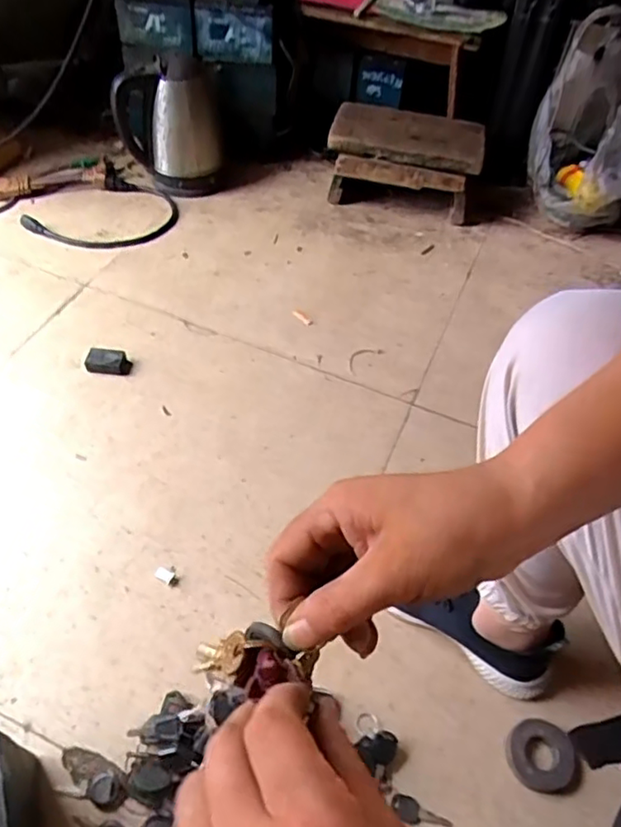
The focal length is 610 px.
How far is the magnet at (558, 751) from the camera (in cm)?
62.8
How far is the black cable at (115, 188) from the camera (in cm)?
117.1
